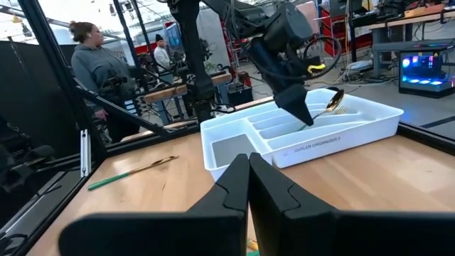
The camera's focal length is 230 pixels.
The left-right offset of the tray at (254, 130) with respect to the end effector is 5.2 cm right.
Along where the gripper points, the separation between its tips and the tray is 39.2 cm.
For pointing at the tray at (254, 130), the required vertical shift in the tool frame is down.
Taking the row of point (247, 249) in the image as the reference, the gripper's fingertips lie above it.
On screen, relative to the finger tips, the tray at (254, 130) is higher.
